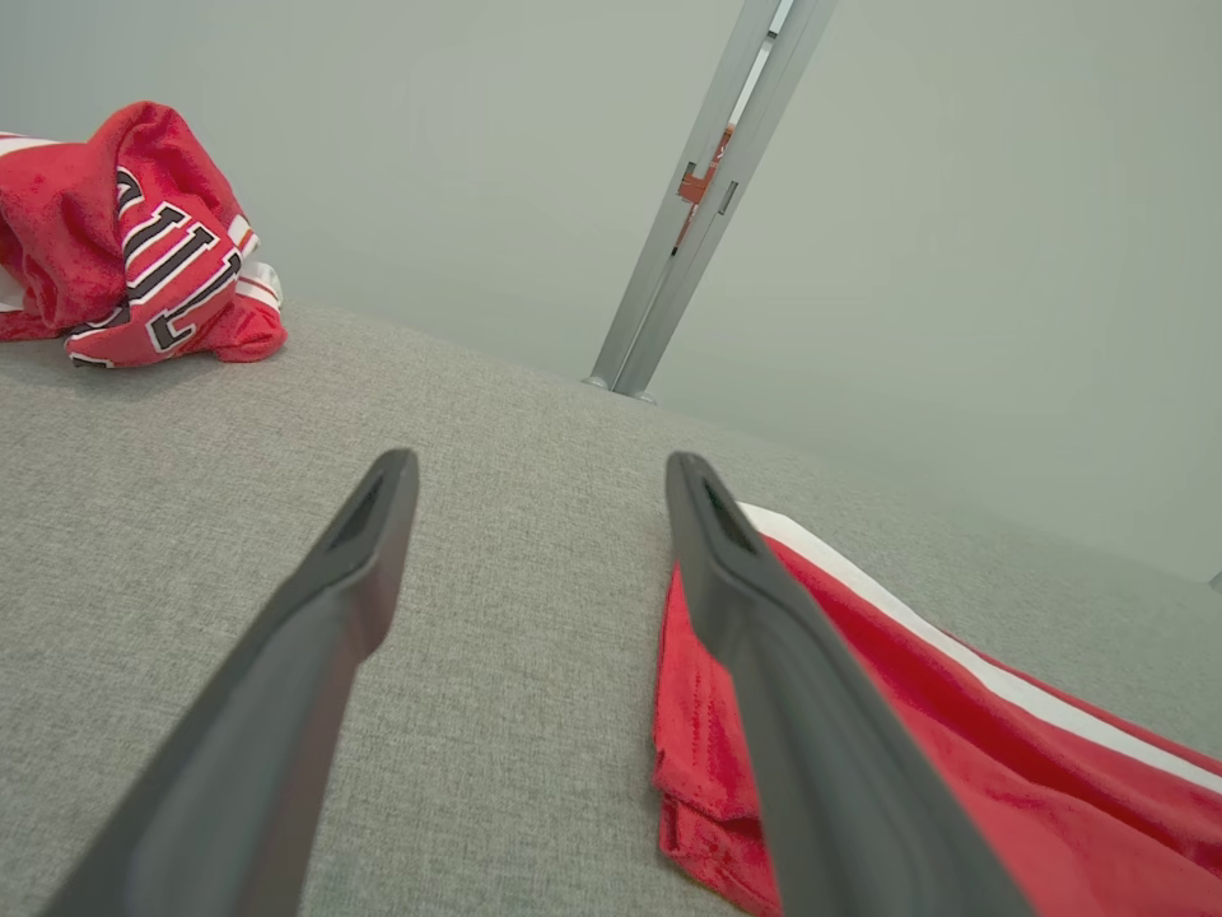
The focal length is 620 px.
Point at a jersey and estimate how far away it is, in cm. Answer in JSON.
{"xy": [103, 242], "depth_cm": 26.0}
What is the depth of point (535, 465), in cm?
32.4
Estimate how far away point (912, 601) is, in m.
0.326
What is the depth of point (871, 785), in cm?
5.7
